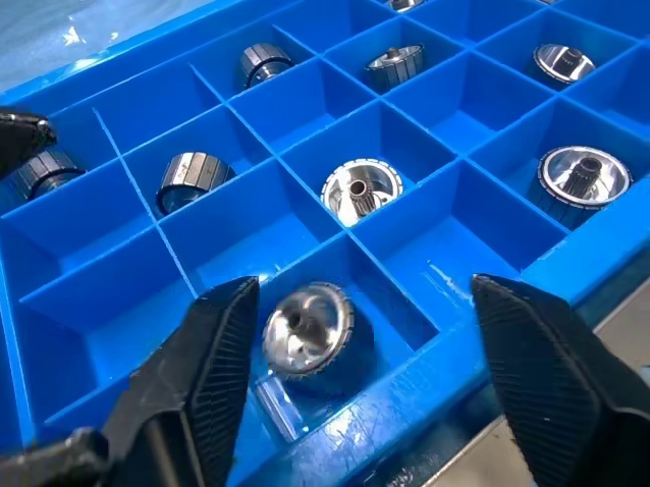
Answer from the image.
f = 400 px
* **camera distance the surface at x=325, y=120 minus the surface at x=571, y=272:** 11.4 centimetres
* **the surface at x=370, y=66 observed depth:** 21.0 centimetres
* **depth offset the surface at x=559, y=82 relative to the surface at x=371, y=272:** 4.2 centimetres
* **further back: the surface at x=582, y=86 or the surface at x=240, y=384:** The surface at x=582, y=86
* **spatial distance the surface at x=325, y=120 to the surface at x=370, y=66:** 3.6 centimetres
